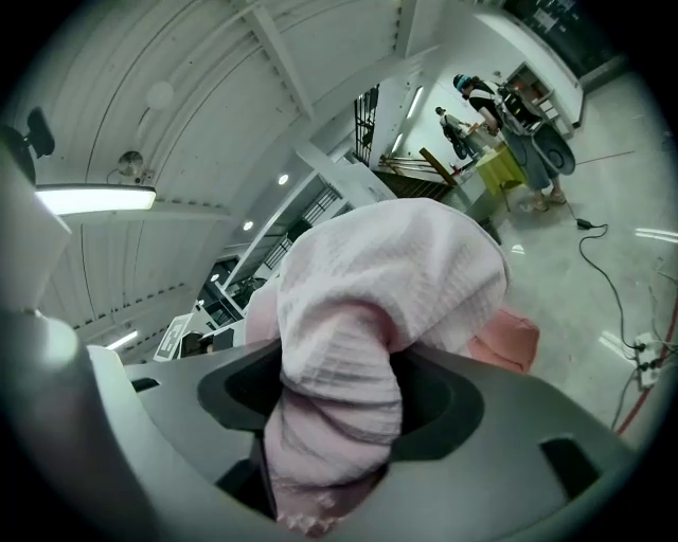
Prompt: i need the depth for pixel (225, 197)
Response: 1.97 m

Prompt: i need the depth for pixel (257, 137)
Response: 1.55 m

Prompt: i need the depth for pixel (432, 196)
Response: 3.39 m

